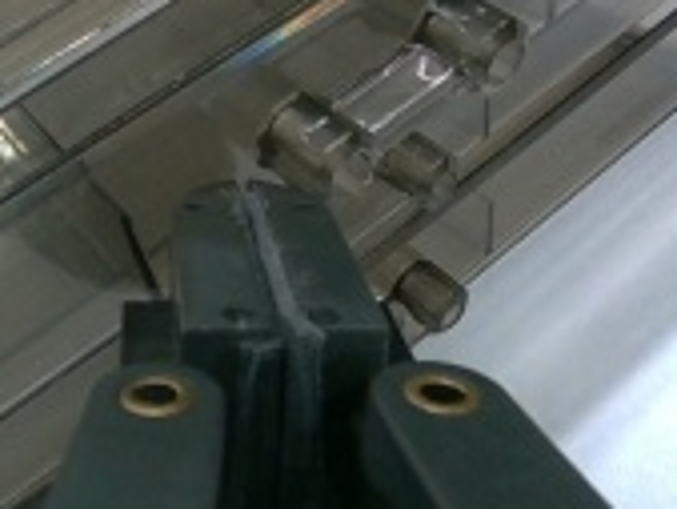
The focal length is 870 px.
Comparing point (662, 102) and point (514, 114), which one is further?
point (662, 102)

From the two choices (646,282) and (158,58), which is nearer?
(158,58)

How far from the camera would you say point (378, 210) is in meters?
0.146

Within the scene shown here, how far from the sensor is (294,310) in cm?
8.0

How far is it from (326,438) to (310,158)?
36 millimetres

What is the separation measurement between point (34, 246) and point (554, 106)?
0.389 feet

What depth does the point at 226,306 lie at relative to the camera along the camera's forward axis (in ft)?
0.262

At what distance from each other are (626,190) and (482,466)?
0.155m

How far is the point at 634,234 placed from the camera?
0.201 metres

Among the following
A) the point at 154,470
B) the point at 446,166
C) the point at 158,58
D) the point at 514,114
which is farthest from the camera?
the point at 514,114

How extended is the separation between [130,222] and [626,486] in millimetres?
111

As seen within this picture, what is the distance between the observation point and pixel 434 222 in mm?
169

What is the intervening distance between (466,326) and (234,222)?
0.338ft

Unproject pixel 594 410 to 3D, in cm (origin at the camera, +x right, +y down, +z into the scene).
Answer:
(4.6, 2.9, 17.7)

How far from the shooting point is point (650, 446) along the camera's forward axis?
0.172 metres

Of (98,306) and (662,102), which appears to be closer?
(98,306)

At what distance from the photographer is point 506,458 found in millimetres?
67

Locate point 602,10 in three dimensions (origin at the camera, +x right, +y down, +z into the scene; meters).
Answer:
(0.048, -0.046, 0.170)

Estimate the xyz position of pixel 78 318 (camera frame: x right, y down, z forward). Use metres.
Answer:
(-0.031, 0.008, 0.101)

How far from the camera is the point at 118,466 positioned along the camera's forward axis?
2.41 inches

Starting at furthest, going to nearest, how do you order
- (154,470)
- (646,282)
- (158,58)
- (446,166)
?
(646,282) > (446,166) > (158,58) > (154,470)

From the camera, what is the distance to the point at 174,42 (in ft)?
0.283
